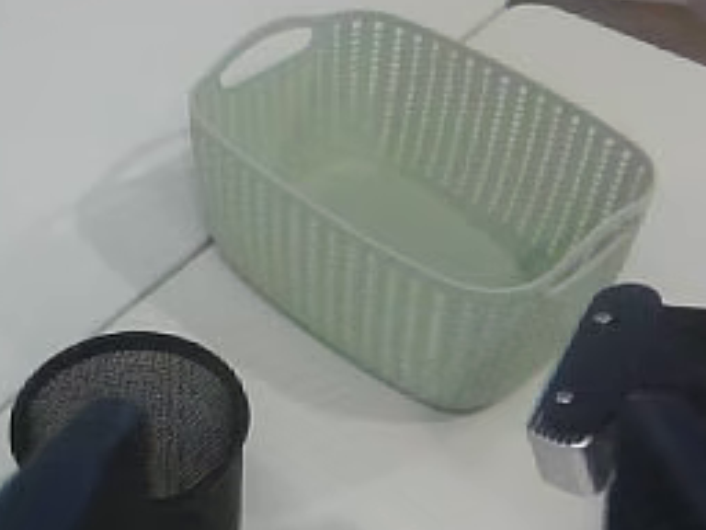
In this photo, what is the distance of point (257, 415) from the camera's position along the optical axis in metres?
0.626

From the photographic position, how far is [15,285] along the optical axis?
2.212 feet

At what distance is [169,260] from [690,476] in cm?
60.7

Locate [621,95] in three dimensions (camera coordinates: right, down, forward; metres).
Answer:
(0.170, -0.107, 0.851)

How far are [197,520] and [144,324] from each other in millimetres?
199

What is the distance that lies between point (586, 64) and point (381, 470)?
0.370 m

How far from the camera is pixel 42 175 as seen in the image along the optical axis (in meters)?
0.738

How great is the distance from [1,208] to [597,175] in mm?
309

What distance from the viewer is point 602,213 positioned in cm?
67.4

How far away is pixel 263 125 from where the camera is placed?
27.95 inches

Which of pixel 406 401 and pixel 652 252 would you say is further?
pixel 652 252

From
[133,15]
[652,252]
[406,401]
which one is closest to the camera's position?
[406,401]

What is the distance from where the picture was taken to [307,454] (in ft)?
2.010

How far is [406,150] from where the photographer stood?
29.48 inches

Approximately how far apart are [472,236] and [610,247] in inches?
4.84

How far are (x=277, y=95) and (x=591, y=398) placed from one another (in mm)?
310

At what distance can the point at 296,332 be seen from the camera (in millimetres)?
667

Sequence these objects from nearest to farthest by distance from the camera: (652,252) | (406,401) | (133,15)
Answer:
1. (406,401)
2. (652,252)
3. (133,15)

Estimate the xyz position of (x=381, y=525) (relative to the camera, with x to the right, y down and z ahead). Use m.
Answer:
(0.012, 0.109, 0.587)

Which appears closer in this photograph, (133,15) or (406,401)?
(406,401)

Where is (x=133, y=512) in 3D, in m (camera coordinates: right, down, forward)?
(-0.018, 0.020, 0.111)

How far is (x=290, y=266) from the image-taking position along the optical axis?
64.2cm
